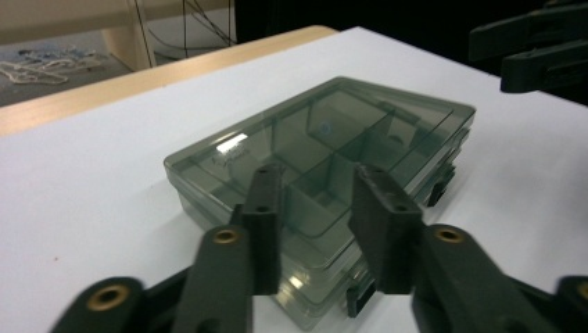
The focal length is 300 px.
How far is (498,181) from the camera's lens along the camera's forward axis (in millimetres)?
280

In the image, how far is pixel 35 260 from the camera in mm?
187

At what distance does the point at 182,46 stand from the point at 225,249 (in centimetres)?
220.4

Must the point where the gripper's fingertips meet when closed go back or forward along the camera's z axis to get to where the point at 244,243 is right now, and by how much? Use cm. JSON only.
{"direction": "back", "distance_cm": 4.4}

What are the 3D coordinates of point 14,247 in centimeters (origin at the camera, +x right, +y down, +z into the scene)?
(-17.9, 5.2, 19.2)

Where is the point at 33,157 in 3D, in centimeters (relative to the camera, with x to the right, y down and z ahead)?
(-22.0, -0.8, 25.2)

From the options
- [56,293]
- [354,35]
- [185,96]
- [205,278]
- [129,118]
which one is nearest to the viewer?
[205,278]

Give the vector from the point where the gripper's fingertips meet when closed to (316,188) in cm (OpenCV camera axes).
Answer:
(0.8, 0.9, 12.2)

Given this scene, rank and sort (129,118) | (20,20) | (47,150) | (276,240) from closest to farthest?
1. (276,240)
2. (47,150)
3. (129,118)
4. (20,20)

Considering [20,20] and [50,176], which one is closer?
[50,176]

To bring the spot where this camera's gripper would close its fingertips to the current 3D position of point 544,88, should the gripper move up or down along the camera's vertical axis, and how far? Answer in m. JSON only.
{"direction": "up", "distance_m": 0.056}

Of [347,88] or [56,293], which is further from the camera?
[347,88]

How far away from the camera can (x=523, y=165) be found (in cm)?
30.1

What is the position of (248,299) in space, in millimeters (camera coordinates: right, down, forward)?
(-9, 26, 58)

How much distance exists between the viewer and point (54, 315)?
0.540ft

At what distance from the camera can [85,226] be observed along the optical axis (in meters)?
0.207

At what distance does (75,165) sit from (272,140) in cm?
16.6

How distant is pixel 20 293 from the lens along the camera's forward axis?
172mm

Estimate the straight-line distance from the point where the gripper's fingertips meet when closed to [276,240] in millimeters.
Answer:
39

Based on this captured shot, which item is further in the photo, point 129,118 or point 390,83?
point 390,83

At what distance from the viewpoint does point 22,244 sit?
0.194 m

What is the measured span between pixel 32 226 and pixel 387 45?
1.730 feet

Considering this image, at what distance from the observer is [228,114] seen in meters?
0.324

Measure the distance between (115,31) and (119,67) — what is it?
0.198 meters

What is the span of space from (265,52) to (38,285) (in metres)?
0.438

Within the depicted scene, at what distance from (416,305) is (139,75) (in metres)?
0.452

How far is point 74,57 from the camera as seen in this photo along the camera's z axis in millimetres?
1764
